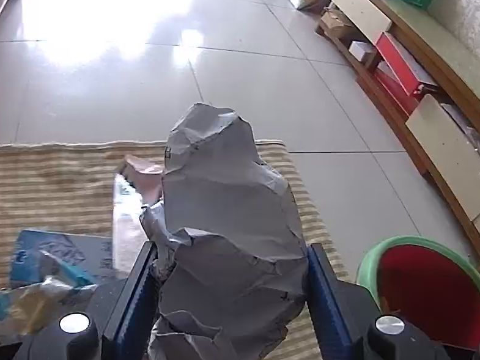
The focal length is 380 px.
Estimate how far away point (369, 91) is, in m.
1.597
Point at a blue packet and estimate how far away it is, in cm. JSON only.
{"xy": [56, 257], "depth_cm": 24.2}
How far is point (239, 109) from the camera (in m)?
1.267
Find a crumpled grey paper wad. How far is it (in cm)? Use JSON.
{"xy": [227, 239], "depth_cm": 9.6}
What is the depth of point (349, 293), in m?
0.088
